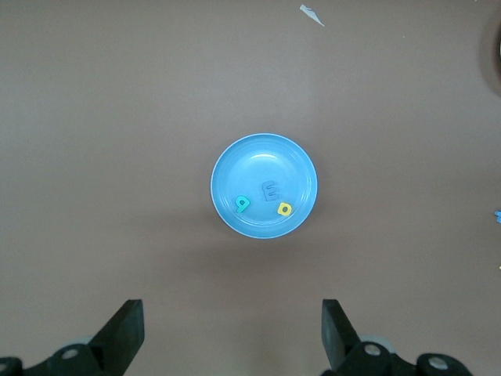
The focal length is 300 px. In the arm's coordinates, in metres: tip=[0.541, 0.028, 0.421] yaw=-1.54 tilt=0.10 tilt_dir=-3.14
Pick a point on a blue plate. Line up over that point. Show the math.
Blue plate: at (263, 180)
Spot straight below the gripper: (247, 183)
Error right in the picture ≈ 0.029 m
Error up in the picture ≈ 0.004 m
Picture right, in the arm's axes = (cos(yaw), sin(yaw)) = (cos(-1.54), sin(-1.54)) = (0.031, -1.000)
Picture up, in the arm's axes = (-sin(yaw), cos(yaw)) = (1.000, 0.031)
Move = error right · picture right + error up · picture up = 0.029 · (0.031, -1.000) + 0.004 · (1.000, 0.031) = (0.005, -0.029) m
Target = tip + move = (0.541, 0.028) + (0.005, -0.029) = (0.546, -0.001) m
Distance to move = √(0.005² + (-0.029)²) = 0.029 m
Lined up before the move (within 0.02 m)? 0.029 ≥ 0.02, so no
